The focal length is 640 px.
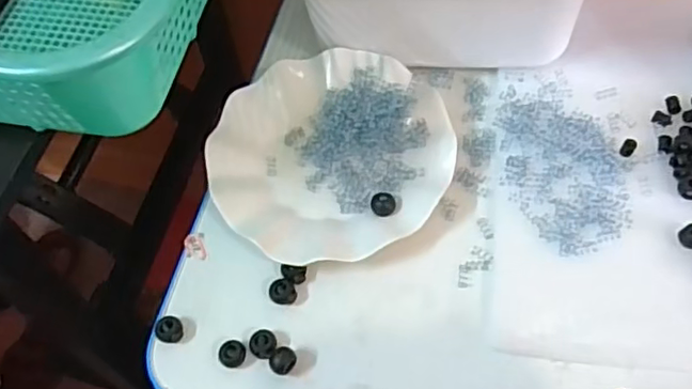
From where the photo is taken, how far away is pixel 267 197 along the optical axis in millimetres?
481

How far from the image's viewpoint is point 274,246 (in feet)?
1.462

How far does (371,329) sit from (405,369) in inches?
1.36

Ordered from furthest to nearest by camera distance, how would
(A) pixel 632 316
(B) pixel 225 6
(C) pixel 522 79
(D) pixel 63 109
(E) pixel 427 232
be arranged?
(B) pixel 225 6 → (C) pixel 522 79 → (E) pixel 427 232 → (A) pixel 632 316 → (D) pixel 63 109

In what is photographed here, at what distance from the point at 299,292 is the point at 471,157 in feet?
0.563

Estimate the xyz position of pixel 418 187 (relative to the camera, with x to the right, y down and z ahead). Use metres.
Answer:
(0.053, -0.005, 0.466)

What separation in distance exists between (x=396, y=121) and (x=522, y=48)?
12.1cm

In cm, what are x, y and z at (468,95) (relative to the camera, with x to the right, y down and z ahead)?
(10.2, -8.2, 53.1)

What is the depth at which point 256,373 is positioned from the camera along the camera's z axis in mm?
418

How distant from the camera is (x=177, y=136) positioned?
68.1 centimetres

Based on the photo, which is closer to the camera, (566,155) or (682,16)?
(566,155)

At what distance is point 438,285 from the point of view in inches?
17.49

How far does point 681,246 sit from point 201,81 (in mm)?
506

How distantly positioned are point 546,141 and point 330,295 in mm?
203

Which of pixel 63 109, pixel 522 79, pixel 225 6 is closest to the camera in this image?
pixel 63 109

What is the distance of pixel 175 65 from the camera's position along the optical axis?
1.340 feet

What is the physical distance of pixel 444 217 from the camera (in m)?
0.471

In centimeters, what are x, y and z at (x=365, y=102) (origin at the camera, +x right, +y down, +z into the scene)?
(1.6, -7.4, 50.7)

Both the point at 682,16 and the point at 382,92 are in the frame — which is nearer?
the point at 382,92

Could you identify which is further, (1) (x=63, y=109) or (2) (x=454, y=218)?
(2) (x=454, y=218)

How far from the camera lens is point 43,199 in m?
0.541

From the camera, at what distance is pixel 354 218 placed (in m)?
0.463

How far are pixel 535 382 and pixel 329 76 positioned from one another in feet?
0.935
